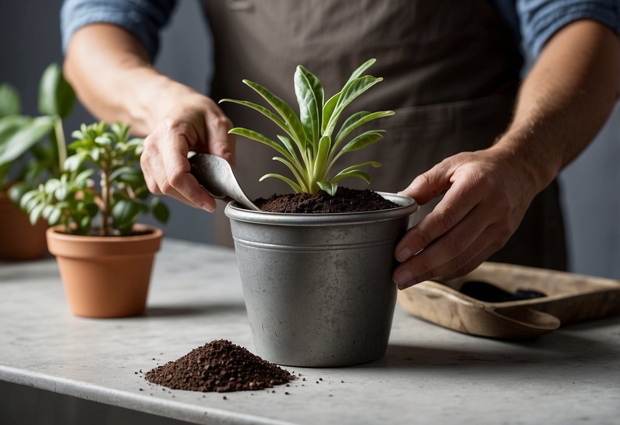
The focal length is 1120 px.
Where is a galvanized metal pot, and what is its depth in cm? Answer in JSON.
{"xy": [319, 281], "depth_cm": 95.4}
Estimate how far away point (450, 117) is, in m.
1.416
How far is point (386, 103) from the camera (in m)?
1.425
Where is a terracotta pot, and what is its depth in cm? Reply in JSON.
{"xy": [105, 270], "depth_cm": 115.2}
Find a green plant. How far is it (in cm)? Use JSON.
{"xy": [317, 130], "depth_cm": 99.7}
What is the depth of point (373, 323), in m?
0.986
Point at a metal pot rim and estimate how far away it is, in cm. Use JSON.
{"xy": [324, 217], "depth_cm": 93.2}
